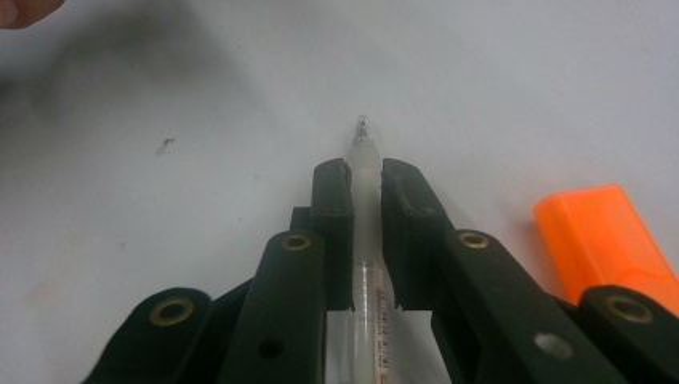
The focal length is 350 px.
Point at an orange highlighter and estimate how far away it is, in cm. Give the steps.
Pixel: (604, 252)
Edges: (561, 277), (651, 241)
Size in pixels = √((651 - 561)² + (277 - 241)²) = 97 px
Physical size ≈ 2.4 cm
Distance from the camera = focal length · physical size / size in pixels = 350 · 2.4 / 97 = 8.7 cm
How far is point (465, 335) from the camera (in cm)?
6.4
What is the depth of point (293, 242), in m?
0.074
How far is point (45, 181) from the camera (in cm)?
12.0
